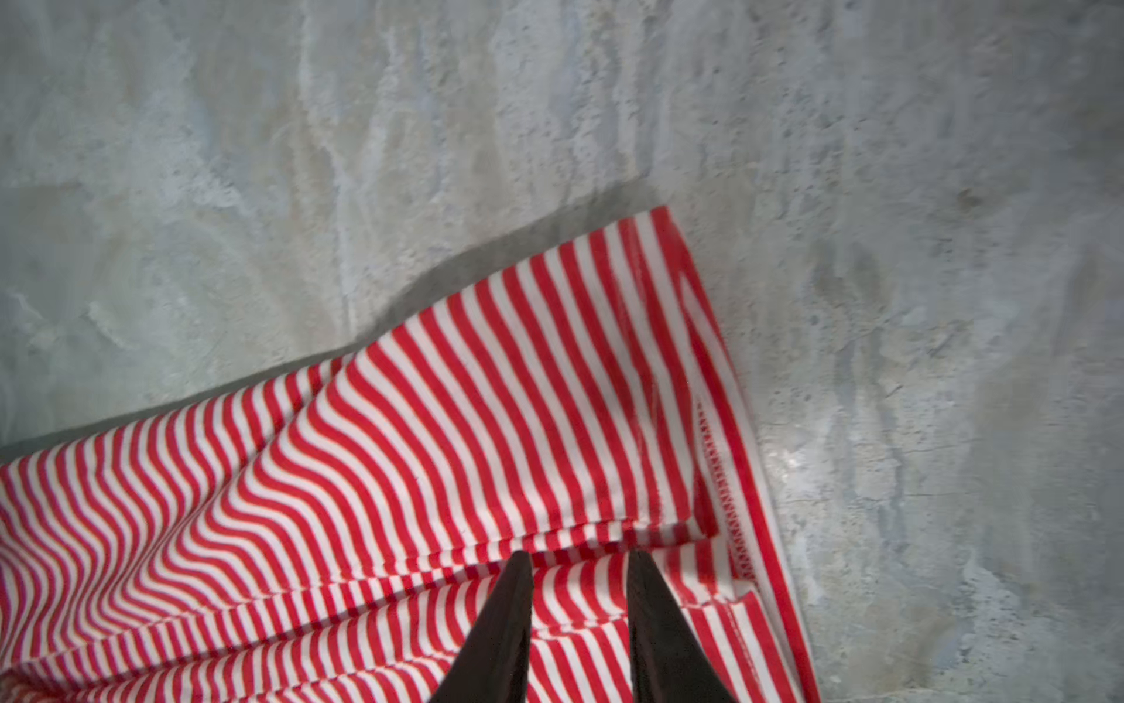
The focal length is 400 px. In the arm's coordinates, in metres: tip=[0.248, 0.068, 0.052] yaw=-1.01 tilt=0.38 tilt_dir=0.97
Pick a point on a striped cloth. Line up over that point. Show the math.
Striped cloth: pixel (263, 545)
Where the gripper would land: (590, 487)
Gap right in the image ~ -0.131 m
Gap up in the image ~ -0.031 m
Image right, in the arm's axes = (cos(yaw), sin(yaw)) = (cos(-1.01), sin(-1.01)) = (0.532, -0.847)
Image up, in the arm's axes = (-sin(yaw), cos(yaw)) = (0.847, 0.532)
Move = gap right * image right + gap up * image up = -0.131 * (0.532, -0.847) + (-0.031) * (0.847, 0.532) = (-0.096, 0.094) m
Goal = tip + move = (0.248, 0.068) + (-0.096, 0.094) = (0.152, 0.162) m
Distance to move = sqrt((-0.096)**2 + 0.094**2) = 0.134 m
Lined up before moving (within 0.02 m)? 0.134 >= 0.02, so no
